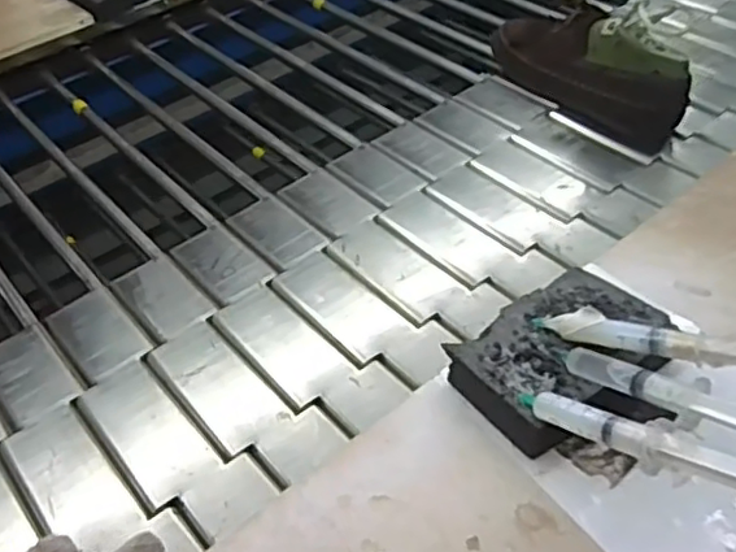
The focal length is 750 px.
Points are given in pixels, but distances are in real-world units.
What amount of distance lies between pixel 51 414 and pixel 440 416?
11.73 inches

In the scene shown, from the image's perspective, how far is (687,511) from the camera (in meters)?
0.453

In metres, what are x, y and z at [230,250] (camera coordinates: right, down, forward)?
(-0.128, -0.024, 0.683)

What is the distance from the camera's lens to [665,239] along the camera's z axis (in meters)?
0.619

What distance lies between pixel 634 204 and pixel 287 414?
39.0 centimetres

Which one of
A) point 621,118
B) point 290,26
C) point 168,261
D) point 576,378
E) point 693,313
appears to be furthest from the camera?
point 290,26

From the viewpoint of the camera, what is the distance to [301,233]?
27.66 inches

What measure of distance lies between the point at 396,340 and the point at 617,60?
15.89 inches

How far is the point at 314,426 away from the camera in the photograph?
0.549 meters

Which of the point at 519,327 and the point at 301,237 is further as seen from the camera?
the point at 301,237

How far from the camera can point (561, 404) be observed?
1.404 feet

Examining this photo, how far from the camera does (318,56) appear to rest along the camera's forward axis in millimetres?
998

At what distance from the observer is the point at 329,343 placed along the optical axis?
2.004ft

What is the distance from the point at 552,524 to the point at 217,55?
758mm

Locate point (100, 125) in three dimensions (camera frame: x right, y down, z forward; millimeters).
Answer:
(-310, -175, 840)

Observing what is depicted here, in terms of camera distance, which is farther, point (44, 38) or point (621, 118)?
point (44, 38)

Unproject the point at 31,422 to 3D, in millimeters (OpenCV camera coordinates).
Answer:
(-257, 112, 550)

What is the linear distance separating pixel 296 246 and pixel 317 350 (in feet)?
0.409

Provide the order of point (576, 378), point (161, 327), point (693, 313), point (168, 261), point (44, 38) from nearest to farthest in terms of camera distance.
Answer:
point (576, 378) < point (693, 313) < point (161, 327) < point (168, 261) < point (44, 38)

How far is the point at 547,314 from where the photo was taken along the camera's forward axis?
514 mm

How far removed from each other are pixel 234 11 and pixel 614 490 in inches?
33.65

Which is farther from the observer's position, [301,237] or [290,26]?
[290,26]

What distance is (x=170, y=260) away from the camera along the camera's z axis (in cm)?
67.8
